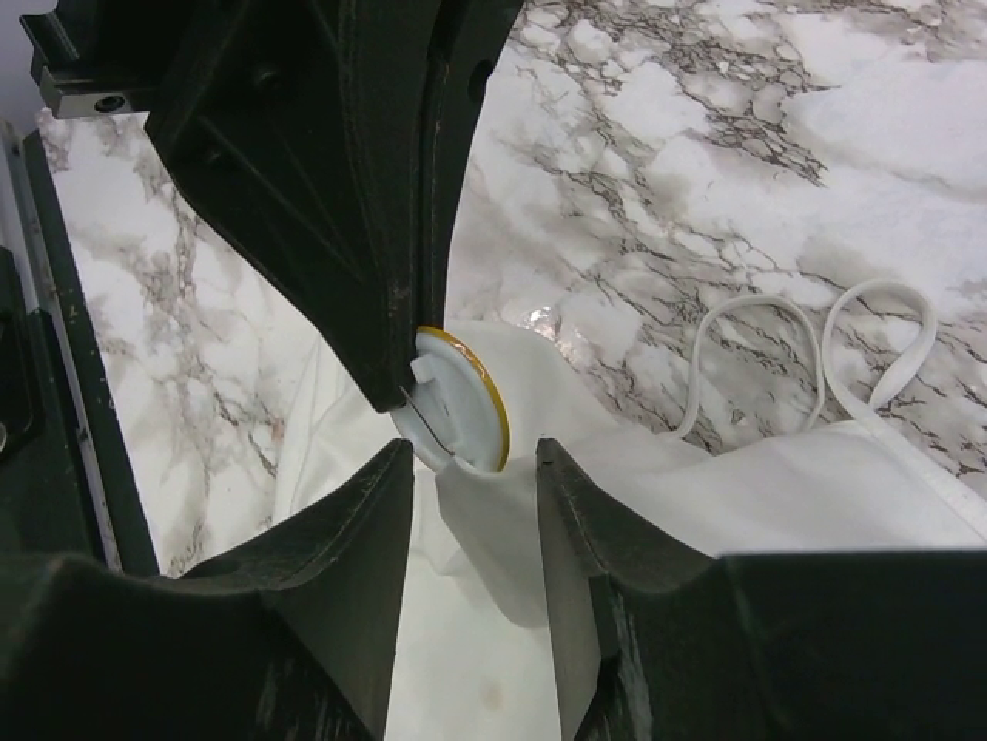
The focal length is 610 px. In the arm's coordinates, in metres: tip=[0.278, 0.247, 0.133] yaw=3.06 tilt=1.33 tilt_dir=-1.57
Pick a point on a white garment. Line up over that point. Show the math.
White garment: pixel (848, 485)
Where the gripper would land: (473, 454)
Offset right in the picture ≈ 0.104 m
Offset up in the picture ≈ 0.008 m (measured parallel to the ground, though from here the point appears below the landing spot)
Picture right, in the arm's axes = (cos(yaw), sin(yaw)) = (cos(3.06), sin(3.06)) = (-0.997, 0.082)
Picture up, in the arm's axes = (-sin(yaw), cos(yaw)) = (-0.082, -0.997)
Move = offset right · picture right + offset up · picture up = 0.104 · (-0.997, 0.082) + 0.008 · (-0.082, -0.997) = (-0.104, 0.001) m
Target = tip + move = (0.278, 0.247) + (-0.104, 0.001) = (0.174, 0.248) m
Length of the move = √((-0.104)² + 0.001²) = 0.104 m
Lined up to begin with (within 0.02 m)? 0.104 ≥ 0.02, so no
